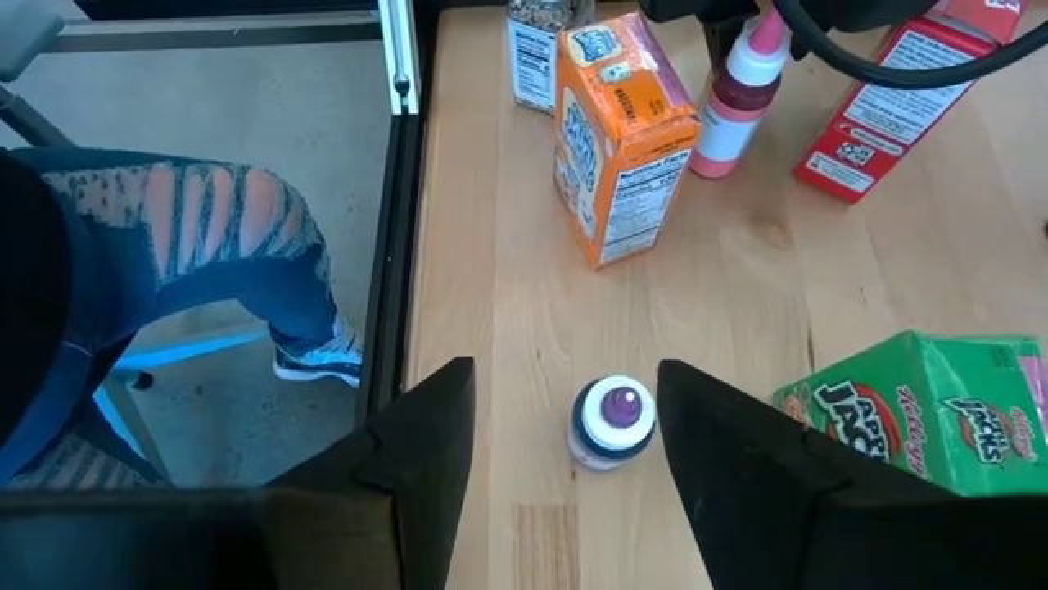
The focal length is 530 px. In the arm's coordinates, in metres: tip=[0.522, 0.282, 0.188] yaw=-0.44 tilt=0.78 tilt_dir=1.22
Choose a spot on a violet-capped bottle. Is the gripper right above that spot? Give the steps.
Violet-capped bottle: pixel (614, 417)
Where the gripper would land: (571, 471)
Offset right in the image ≈ 0.016 m
Offset up in the image ≈ 0.010 m
Image right, in the arm's axes = (cos(yaw), sin(yaw)) = (cos(-0.44), sin(-0.44)) = (0.905, -0.426)
Image up, in the arm's axes = (-sin(yaw), cos(yaw)) = (0.426, 0.905)
Move = offset right × image right + offset up × image up = 0.016 × (0.905, -0.426) + 0.010 × (0.426, 0.905) = (0.019, 0.002) m
Goal = tip + move = (0.522, 0.282) + (0.019, 0.002) = (0.541, 0.284) m
Length of the move = √(0.019² + 0.002²) = 0.019 m
Lined up (within 0.02 m)? 0.019 < 0.02, so yes
